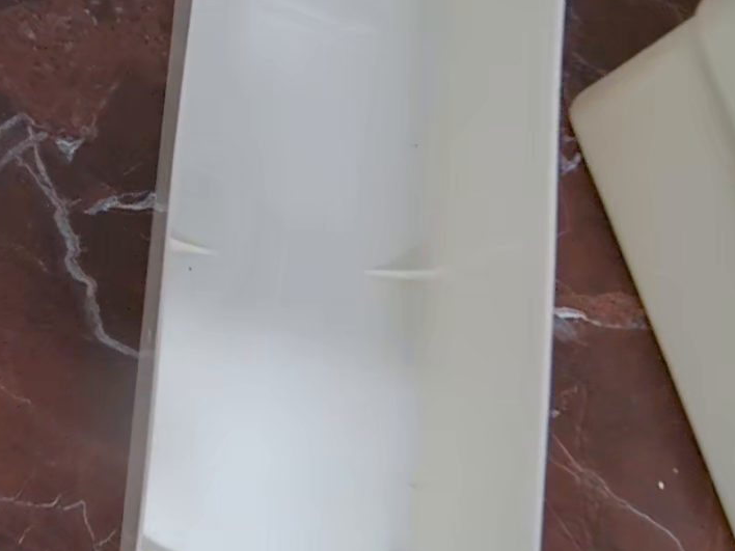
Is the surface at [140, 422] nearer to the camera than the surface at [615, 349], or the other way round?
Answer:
The surface at [140, 422]
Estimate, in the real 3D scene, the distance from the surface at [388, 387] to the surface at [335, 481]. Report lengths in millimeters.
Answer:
Around 32 mm
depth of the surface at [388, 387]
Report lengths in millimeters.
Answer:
Around 224 mm
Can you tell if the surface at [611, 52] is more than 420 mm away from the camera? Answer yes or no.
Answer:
No
